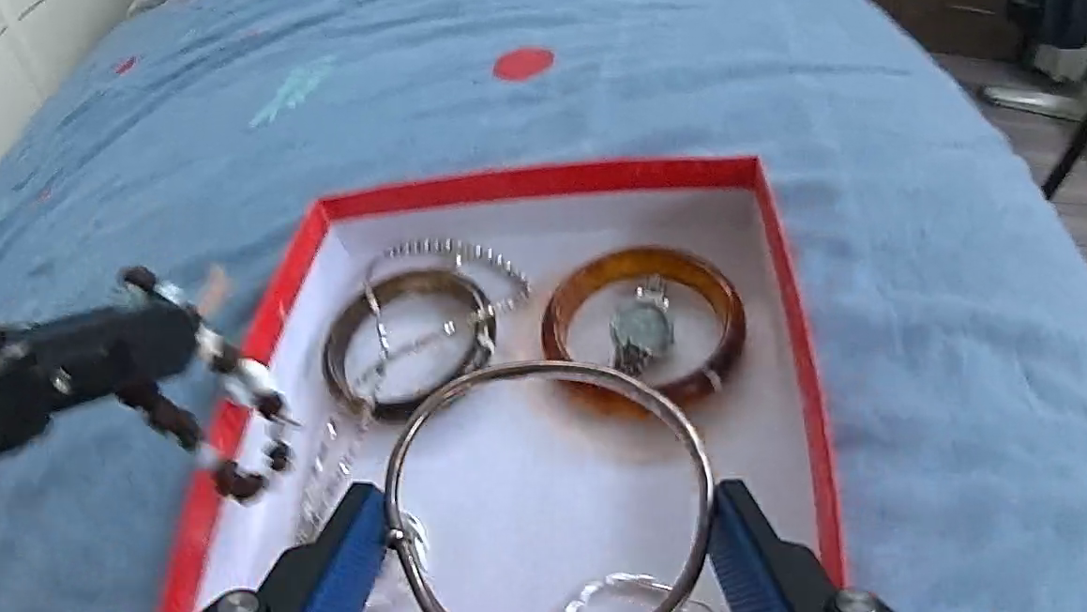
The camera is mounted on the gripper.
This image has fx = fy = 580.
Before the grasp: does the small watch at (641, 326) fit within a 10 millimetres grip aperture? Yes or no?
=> No.
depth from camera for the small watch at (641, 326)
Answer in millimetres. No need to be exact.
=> Approximately 215 millimetres.
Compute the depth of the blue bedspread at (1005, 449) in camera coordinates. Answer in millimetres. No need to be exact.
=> Depth: 160 millimetres.
